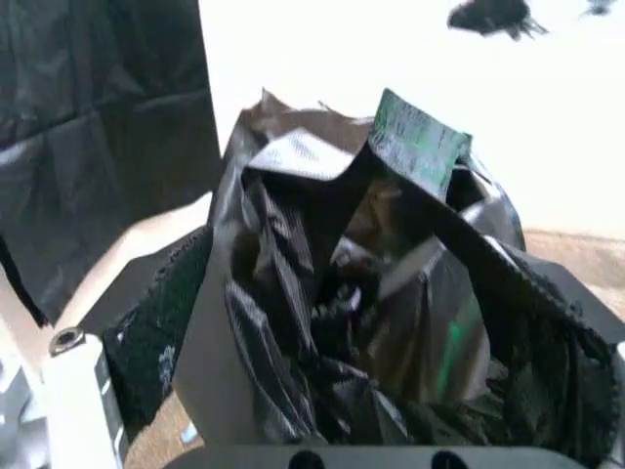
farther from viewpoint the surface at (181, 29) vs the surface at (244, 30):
the surface at (244, 30)
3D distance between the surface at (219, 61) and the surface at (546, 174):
28.4 inches
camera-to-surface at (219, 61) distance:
21.2 inches
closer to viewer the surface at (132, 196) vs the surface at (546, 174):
the surface at (132, 196)
